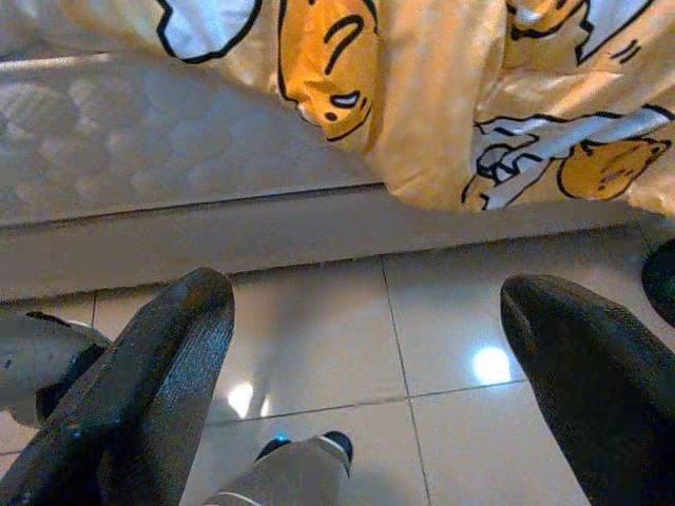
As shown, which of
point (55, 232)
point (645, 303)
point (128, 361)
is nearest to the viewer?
point (128, 361)

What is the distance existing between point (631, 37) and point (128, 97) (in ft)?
1.552

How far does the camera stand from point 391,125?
415 mm

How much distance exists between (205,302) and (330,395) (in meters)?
0.660

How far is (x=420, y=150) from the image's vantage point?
0.434 m

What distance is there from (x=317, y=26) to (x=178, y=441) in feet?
1.123

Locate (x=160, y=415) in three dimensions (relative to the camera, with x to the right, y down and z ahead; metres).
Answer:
(-0.026, 0.024, 0.064)

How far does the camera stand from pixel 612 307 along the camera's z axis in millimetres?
74

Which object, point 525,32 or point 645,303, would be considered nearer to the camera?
point 525,32

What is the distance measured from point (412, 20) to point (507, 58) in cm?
10.7

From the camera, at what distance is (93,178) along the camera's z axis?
0.510 metres

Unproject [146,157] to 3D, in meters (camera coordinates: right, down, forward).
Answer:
(-0.213, -0.105, 0.486)

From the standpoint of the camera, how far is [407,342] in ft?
2.424

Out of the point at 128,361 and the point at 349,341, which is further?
the point at 349,341

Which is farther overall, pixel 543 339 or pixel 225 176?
pixel 225 176

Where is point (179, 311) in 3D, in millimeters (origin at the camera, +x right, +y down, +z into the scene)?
(-28, 11, 77)

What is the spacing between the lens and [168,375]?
0.066 meters

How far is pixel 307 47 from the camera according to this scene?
1.153ft

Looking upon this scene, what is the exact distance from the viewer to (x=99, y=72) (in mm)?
388

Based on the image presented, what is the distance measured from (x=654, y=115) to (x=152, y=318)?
599 millimetres

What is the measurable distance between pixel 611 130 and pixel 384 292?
0.419 m

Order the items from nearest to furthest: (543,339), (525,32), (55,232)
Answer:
(543,339)
(525,32)
(55,232)

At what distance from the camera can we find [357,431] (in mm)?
677
